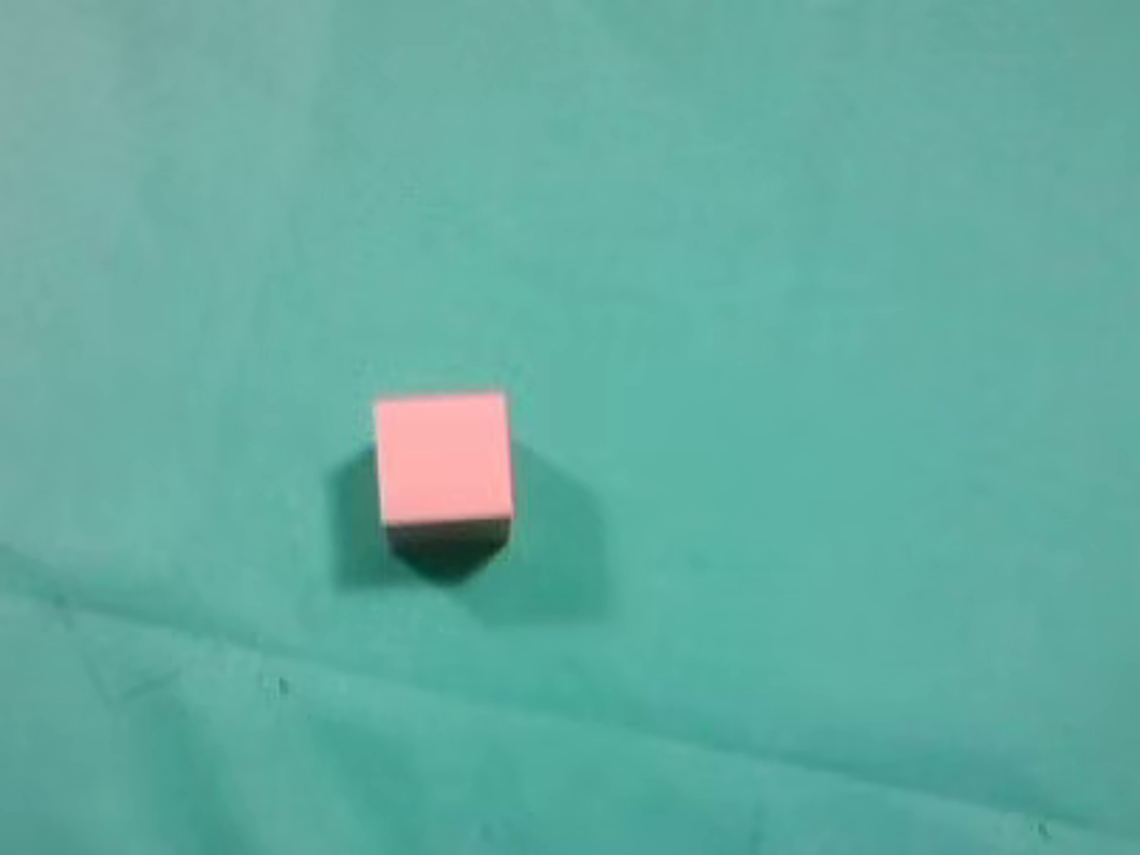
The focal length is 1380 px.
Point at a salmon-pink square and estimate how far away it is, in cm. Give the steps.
Pixel: (444, 461)
Edges: (441, 397), (448, 538)
Size in pixels = sqrt((448 - 441)^2 + (538 - 397)^2) = 141 px
Actual size ≈ 3.3 cm
Depth = focal length * actual size / size in pixels = 1380 * 3.3 / 141 = 32.3 cm
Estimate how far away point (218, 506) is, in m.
0.349
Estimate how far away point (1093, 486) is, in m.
0.358
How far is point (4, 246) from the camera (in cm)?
35.7
